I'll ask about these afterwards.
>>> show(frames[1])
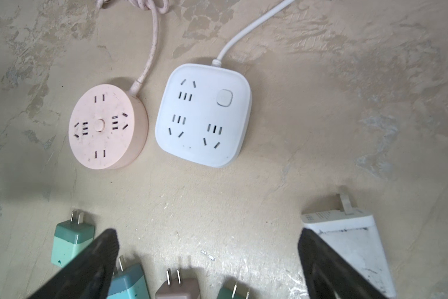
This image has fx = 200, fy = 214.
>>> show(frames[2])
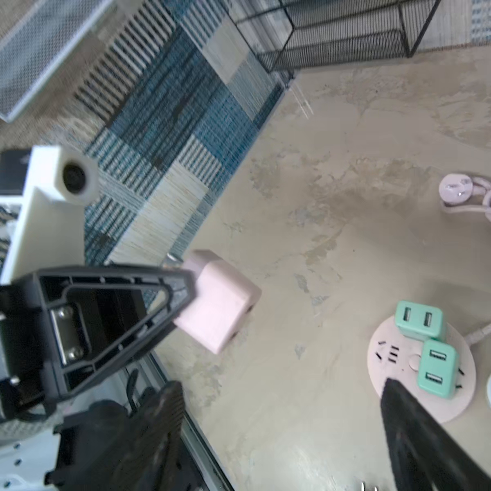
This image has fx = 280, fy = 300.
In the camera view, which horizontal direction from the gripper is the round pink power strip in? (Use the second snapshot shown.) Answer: Right
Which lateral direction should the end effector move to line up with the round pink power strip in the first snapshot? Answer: Left
